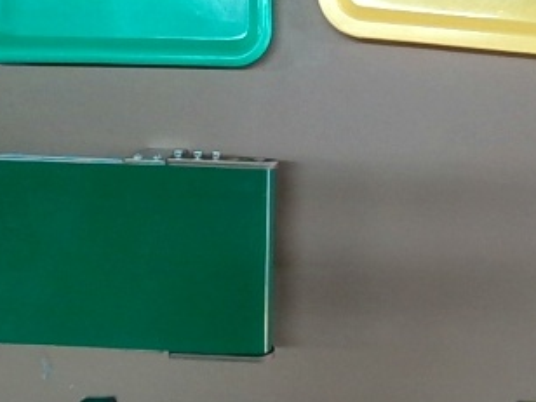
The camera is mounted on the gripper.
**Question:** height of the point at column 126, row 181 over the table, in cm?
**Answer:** 6.9 centimeters

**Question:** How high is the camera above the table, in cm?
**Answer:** 56.5 centimeters

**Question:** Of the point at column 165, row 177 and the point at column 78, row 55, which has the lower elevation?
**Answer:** the point at column 78, row 55

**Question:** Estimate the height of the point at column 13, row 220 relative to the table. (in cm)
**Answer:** 7.0 centimeters

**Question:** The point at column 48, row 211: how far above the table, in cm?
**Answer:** 7.0 centimeters

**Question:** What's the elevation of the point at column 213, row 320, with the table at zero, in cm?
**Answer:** 6.6 centimeters

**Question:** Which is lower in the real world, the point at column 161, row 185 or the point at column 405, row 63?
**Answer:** the point at column 405, row 63

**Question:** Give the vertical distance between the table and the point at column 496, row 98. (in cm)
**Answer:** 0.0 centimeters

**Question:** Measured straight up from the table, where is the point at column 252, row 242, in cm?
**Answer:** 6.4 centimeters

